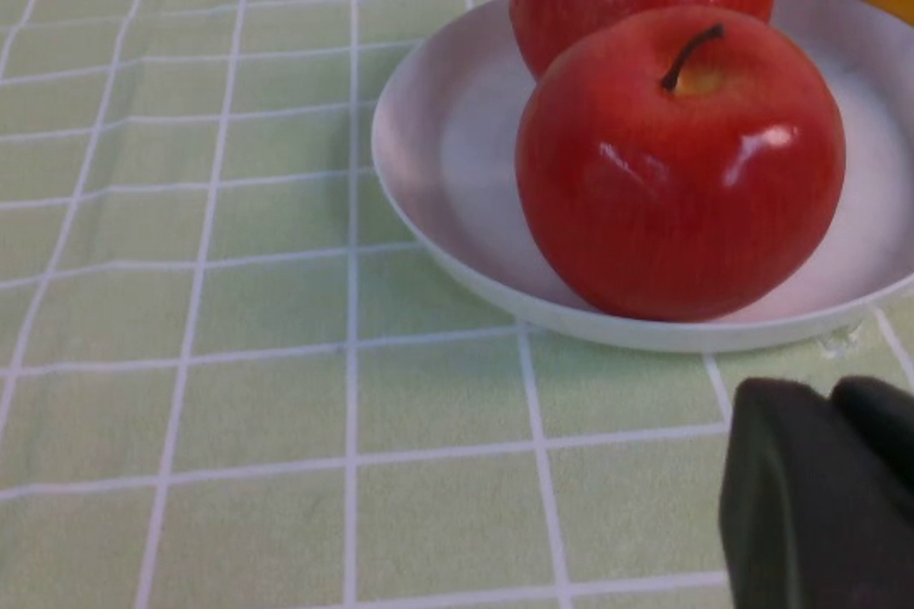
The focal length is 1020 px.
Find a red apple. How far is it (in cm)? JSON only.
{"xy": [679, 155], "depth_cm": 23.1}
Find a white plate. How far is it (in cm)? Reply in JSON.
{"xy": [451, 101], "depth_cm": 35.9}
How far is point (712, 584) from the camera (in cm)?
22.4
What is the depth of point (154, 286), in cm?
31.3
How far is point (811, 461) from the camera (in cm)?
8.9
